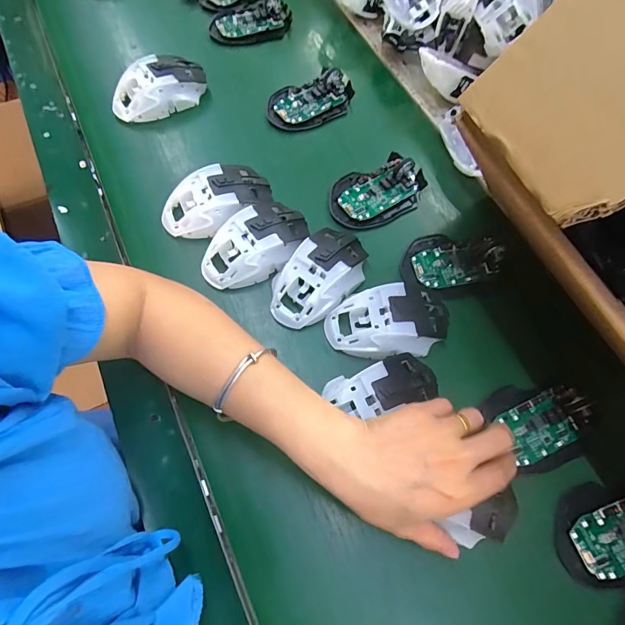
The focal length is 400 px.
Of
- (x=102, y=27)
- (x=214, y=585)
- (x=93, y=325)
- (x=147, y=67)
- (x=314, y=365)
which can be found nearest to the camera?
(x=93, y=325)

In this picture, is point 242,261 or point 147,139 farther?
point 147,139

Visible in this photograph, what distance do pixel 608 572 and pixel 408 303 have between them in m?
0.259

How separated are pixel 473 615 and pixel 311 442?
0.645ft

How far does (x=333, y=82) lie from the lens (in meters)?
0.501

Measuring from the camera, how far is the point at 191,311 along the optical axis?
1.011 feet

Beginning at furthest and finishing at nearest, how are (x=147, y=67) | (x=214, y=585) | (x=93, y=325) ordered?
(x=147, y=67), (x=214, y=585), (x=93, y=325)

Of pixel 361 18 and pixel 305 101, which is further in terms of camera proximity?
pixel 361 18

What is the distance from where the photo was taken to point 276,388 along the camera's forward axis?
28.3 centimetres

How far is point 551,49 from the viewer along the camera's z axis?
0.927 feet

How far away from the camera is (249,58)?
0.521 meters

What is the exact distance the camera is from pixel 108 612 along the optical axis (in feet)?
0.705

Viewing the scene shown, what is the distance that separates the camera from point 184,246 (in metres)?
0.464

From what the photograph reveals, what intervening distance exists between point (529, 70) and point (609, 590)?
1.299 ft

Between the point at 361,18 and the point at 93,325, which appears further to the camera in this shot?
the point at 361,18

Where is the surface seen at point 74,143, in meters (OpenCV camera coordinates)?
(-0.273, -0.194, 0.464)

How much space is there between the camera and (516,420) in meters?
0.357

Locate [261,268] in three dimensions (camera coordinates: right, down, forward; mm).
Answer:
(-50, -43, 395)

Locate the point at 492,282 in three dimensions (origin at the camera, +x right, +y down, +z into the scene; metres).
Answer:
(0.187, -0.031, 0.420)

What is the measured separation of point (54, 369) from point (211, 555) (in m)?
0.187

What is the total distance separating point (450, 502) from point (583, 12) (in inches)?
13.56

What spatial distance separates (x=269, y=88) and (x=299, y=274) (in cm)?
27.5

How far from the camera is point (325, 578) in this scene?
12.21 inches
